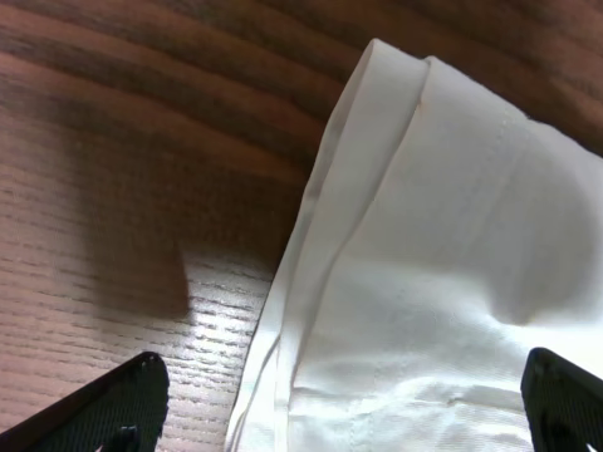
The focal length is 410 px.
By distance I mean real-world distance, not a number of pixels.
### I'd like to know the distance between pixel <420, 102> and pixel <50, 171>. A rough figure will do. Don't use digits.
four inches

### Could you tell me how far apart pixel <127, 145> and pixel <209, 217> really are? A rough figure will do. Don't use digits.
one inch

### Can you tell how far pixel <341, 324> is from the camera? A rough figure will do. Don't use digits.
five inches

### How far away does pixel <209, 217> sit from the point where this was shot? A rough figure will do. Don't use digits.
four inches

### Where along the depth axis is pixel <420, 102>, counting from the camera? A rough figure will do. Don't use digits.
four inches

